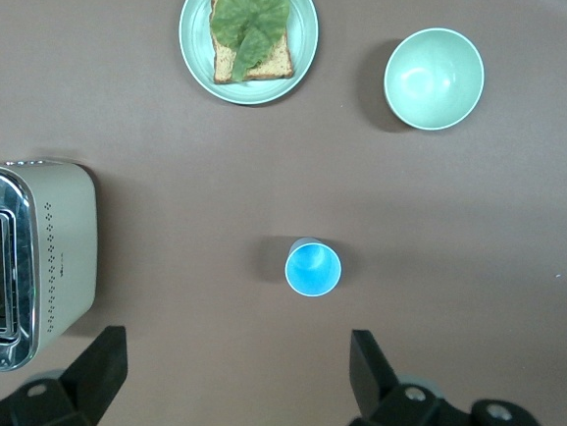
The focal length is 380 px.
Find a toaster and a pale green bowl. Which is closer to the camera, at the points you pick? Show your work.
Toaster: pixel (20, 261), depth ≈ 44.3 cm
Pale green bowl: pixel (433, 78), depth ≈ 55.2 cm
Depths: 44.3 < 55.2
Answer: toaster
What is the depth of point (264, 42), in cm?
52.9
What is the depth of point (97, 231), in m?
0.608
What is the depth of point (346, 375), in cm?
63.6
